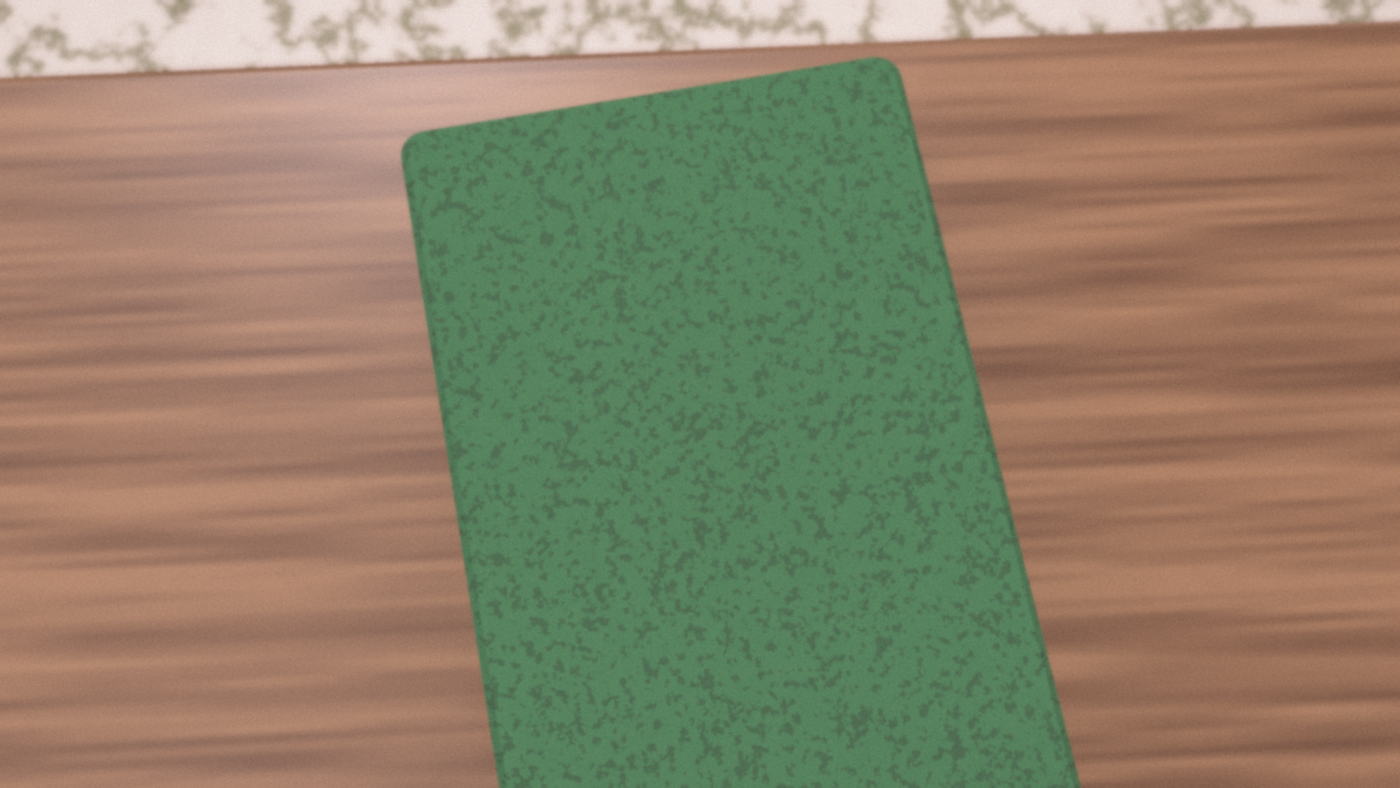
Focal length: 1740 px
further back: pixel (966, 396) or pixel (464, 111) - Pixel (464, 111).
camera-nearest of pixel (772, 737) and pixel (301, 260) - Pixel (772, 737).
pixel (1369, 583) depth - 222 millimetres.
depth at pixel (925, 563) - 197 millimetres.
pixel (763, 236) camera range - 209 millimetres.
